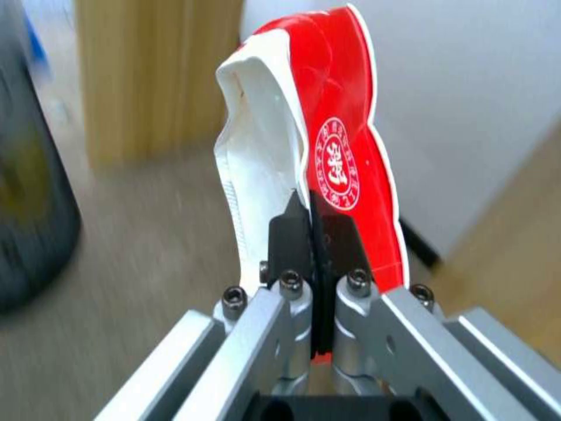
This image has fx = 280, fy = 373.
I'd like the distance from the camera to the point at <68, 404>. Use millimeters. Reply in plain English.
422 mm, roughly.
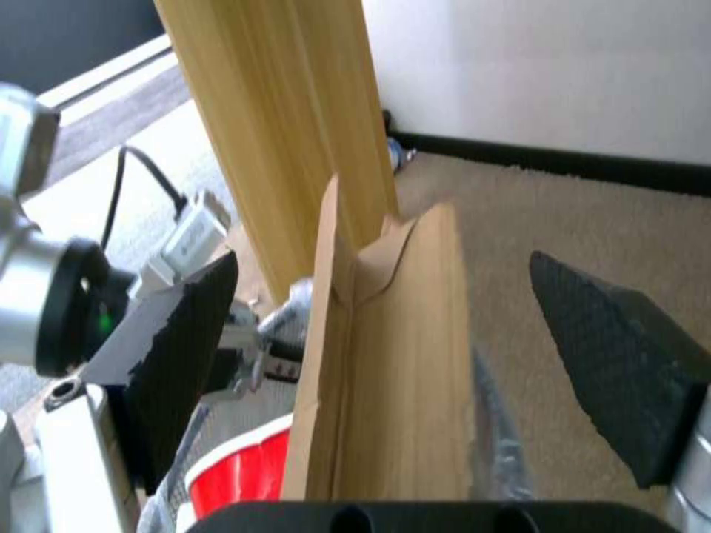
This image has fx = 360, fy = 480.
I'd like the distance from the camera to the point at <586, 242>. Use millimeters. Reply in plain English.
775 mm, roughly.
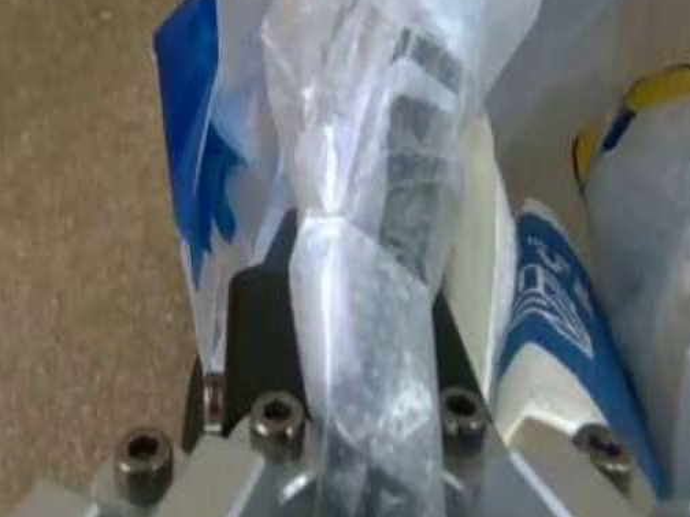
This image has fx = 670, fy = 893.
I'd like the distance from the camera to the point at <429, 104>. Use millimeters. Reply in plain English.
117 mm, roughly.
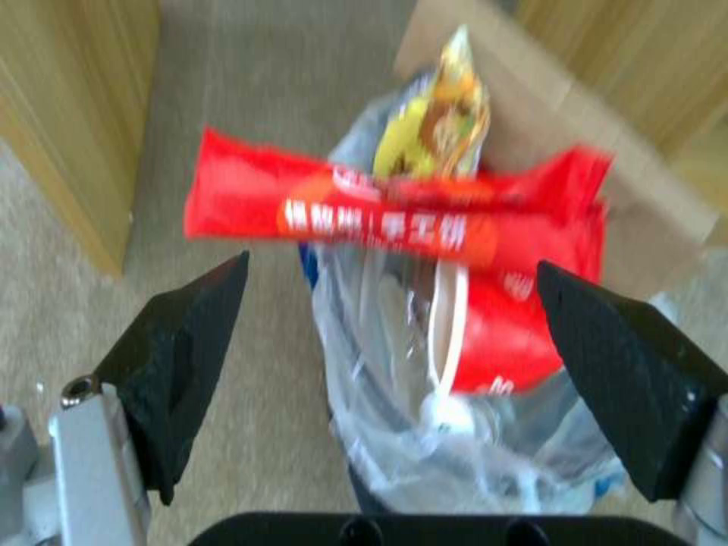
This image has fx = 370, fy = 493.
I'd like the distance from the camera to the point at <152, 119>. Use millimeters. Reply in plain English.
573 mm, roughly.
